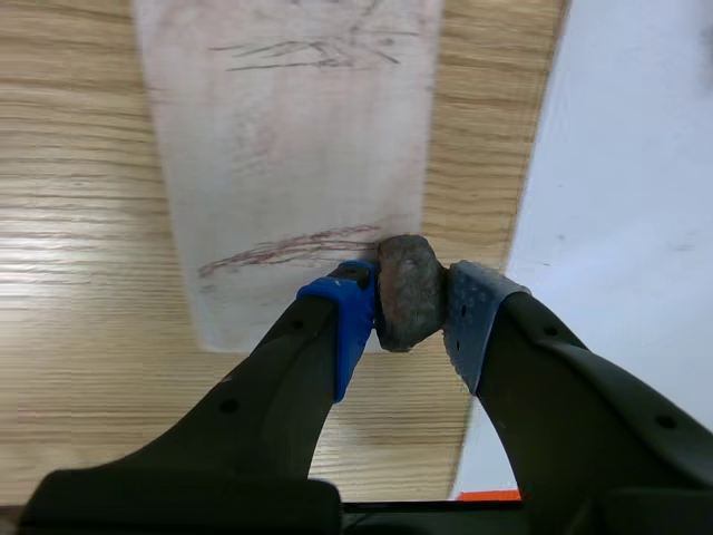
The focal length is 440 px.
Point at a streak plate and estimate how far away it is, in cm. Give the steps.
Location: (291, 146)
Endpoints: (164, 176), (423, 176)
Apparent size = 423 - 164 = 259 px
Real size ≈ 6.0 cm
Depth = focal length × real size / apparent size = 440 × 6.0 / 259 = 10.2 cm
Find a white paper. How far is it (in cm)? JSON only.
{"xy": [624, 167], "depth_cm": 11.9}
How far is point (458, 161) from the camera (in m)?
0.12
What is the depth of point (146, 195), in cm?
11.5
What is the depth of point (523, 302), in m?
0.11
